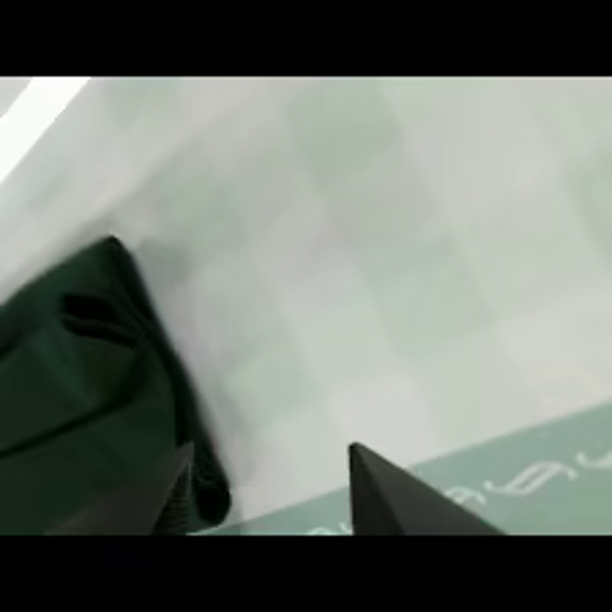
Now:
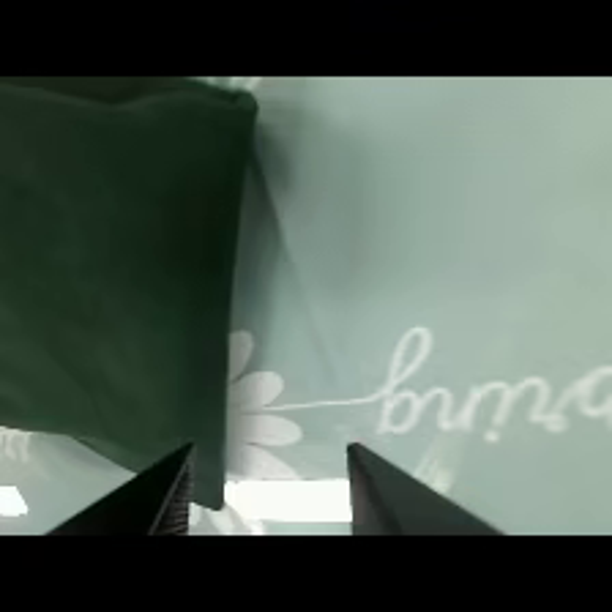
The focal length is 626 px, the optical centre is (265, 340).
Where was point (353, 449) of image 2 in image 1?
on the gripper
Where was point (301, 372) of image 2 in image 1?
out of view
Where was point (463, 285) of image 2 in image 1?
out of view
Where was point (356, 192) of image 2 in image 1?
out of view
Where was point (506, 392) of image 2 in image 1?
out of view
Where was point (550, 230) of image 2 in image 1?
out of view
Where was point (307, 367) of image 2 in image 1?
out of view
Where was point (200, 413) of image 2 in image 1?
out of view
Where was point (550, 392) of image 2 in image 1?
out of view
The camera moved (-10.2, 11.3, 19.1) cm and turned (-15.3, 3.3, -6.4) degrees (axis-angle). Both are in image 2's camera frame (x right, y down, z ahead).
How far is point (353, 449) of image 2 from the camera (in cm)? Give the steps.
Match in image 1: it moves with the camera, so can't triangulate
Depth by eye ≈ 19.1 cm
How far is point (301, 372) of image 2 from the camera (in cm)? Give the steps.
Match in image 1: out of view, so can't triangulate
Depth by eye ≈ 24.8 cm
